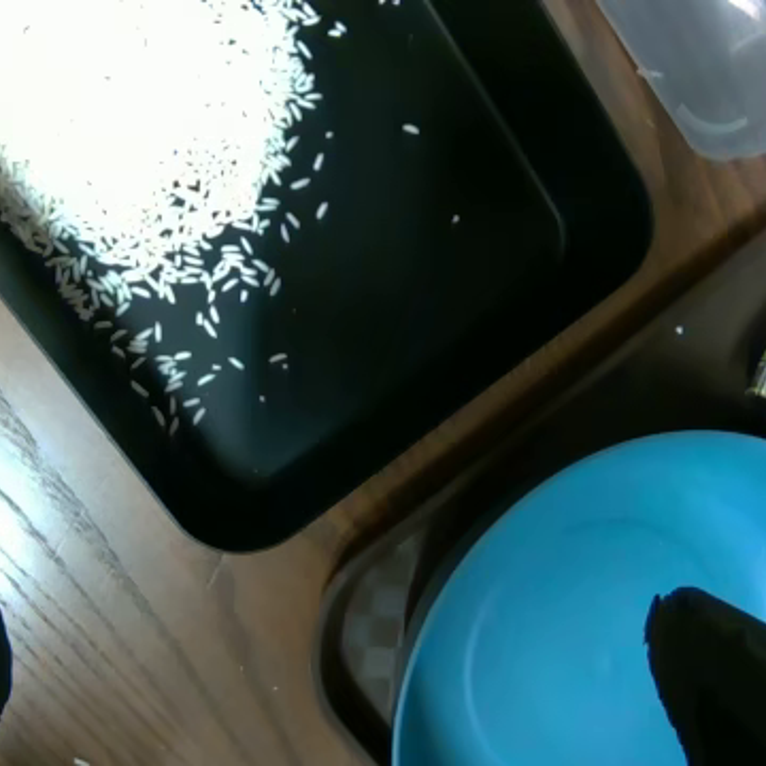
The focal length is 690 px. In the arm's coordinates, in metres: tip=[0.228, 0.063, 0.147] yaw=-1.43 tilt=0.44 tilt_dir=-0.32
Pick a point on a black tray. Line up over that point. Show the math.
Black tray: at (420, 301)
Spot straight below the gripper: (233, 449)
Offset right in the picture: about 0.067 m
Offset up in the picture: about 0.054 m
Picture right, in the arm's axes = (cos(yaw), sin(yaw)) = (cos(-1.43), sin(-1.43)) = (0.140, -0.990)
Picture up, in the arm's axes = (-sin(yaw), cos(yaw)) = (0.990, 0.140)
Move = offset right * picture right + offset up * picture up = 0.067 * (0.140, -0.990) + 0.054 * (0.990, 0.140) = (0.063, -0.059) m
Target = tip + move = (0.228, 0.063) + (0.063, -0.059) = (0.291, 0.004) m
Distance to move = sqrt(0.063^2 + (-0.059)^2) = 0.086 m
Lined up before the move (within 0.02 m)? 0.086 >= 0.02, so no
